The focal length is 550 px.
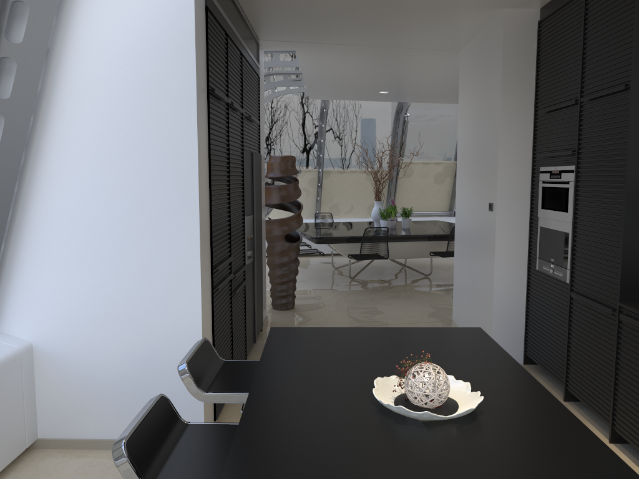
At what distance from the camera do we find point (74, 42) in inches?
117

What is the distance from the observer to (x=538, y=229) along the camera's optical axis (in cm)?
436

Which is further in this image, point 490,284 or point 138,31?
point 490,284

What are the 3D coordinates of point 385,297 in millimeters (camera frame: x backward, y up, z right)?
(-7287, -768, 875)

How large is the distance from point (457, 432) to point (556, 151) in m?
3.04

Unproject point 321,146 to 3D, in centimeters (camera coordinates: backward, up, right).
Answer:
(-1093, 184, 3)

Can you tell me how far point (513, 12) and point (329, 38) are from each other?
1.74m

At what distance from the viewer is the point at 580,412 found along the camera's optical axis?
3.72 metres

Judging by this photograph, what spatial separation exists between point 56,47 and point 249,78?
79.1 inches

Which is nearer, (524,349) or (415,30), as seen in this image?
(524,349)

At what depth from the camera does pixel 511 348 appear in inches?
184

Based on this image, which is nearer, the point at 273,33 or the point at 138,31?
the point at 138,31

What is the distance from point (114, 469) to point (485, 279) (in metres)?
3.31

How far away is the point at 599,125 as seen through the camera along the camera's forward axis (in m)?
3.43

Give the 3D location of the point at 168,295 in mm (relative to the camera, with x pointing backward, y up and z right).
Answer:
(-3112, -318, -851)

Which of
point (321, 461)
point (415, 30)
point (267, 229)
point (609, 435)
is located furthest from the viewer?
point (267, 229)

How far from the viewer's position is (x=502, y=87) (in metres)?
4.44

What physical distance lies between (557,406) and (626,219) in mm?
1832

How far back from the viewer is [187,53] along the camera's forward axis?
117 inches

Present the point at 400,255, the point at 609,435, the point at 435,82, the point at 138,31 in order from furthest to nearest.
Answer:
the point at 400,255 → the point at 435,82 → the point at 609,435 → the point at 138,31

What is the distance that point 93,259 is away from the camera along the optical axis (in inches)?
122

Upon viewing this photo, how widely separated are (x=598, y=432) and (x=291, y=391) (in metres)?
2.50

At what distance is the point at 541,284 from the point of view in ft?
14.2
